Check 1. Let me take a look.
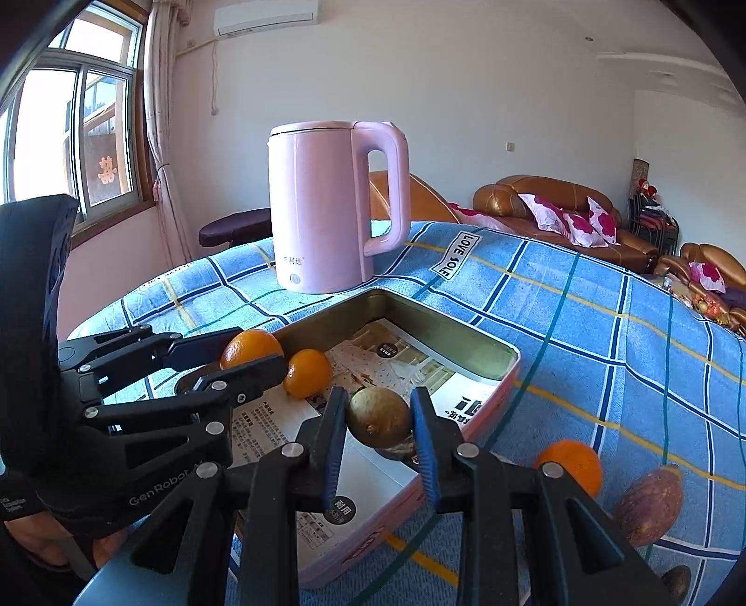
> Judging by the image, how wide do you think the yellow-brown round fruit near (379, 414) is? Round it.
About 1 inch, judging by the image.
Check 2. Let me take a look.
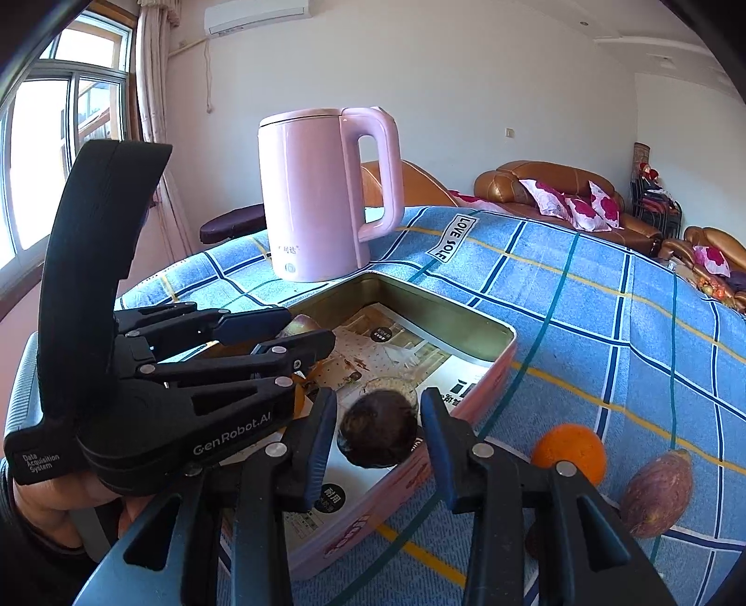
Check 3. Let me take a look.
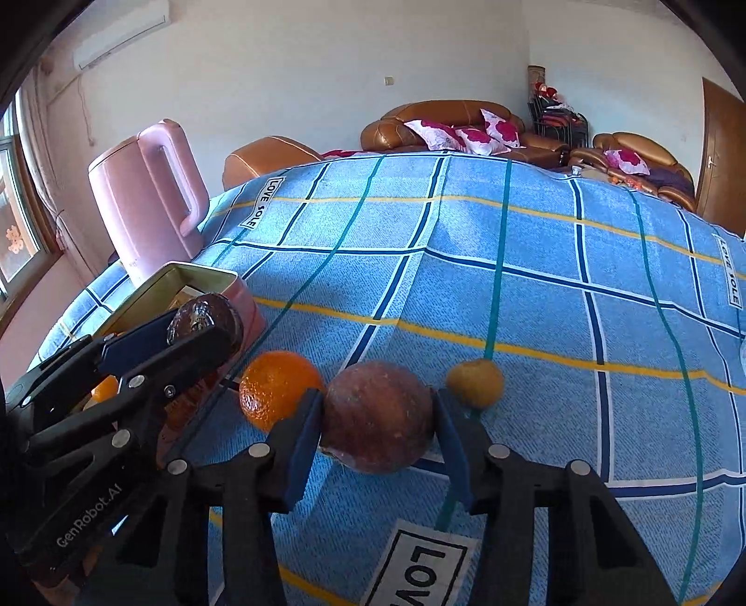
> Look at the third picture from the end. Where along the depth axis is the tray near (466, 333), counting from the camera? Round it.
I'd say 8 inches.
